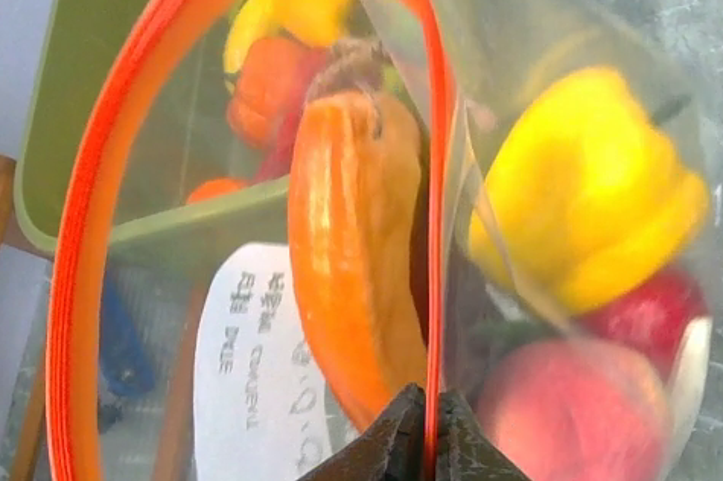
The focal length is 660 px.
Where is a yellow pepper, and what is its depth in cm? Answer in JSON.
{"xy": [600, 204], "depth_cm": 22.3}
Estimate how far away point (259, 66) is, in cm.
44.7
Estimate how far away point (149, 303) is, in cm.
54.1
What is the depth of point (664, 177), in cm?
22.4
